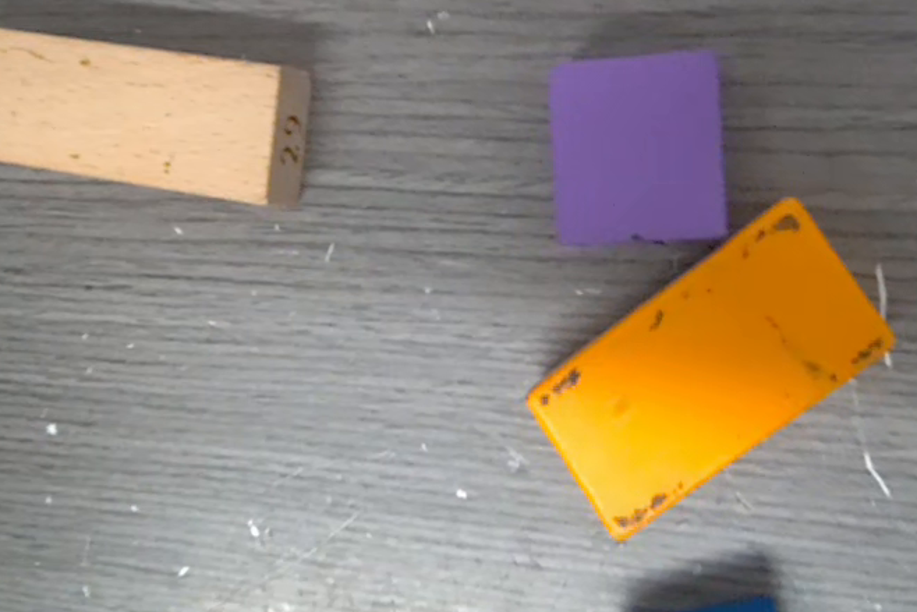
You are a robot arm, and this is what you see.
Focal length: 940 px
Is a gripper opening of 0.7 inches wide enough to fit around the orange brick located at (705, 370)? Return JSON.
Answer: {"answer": false}
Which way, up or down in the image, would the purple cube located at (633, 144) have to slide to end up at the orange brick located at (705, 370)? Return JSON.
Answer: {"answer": "down"}
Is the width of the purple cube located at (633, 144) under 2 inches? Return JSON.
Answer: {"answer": true}
